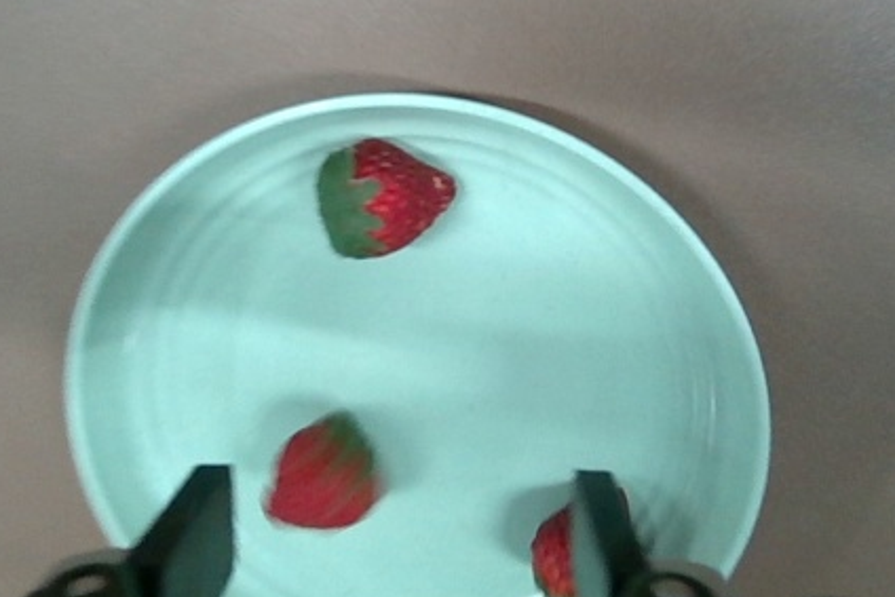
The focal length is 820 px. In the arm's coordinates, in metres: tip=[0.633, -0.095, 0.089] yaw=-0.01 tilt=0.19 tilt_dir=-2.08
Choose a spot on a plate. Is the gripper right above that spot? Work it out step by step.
Plate: pixel (469, 344)
Going straight down, the gripper lands at: (445, 360)
Gap right in the picture ≈ 0.007 m
Gap up in the picture ≈ 0.005 m
Picture right, in the arm's axes = (cos(yaw), sin(yaw)) = (cos(-0.01), sin(-0.01)) = (1.000, -0.010)
Picture up, in the arm's axes = (-sin(yaw), cos(yaw)) = (0.010, 1.000)
Move = gap right · picture right + gap up · picture up = 0.007 · (1.000, -0.010) + 0.005 · (0.010, 1.000) = (0.007, 0.005) m
New position = tip + move = (0.633, -0.095) + (0.007, 0.005) = (0.640, -0.090) m
Distance to move = √(0.007² + 0.005²) = 0.009 m
Lined up (within 0.02 m)? 0.009 < 0.02, so yes
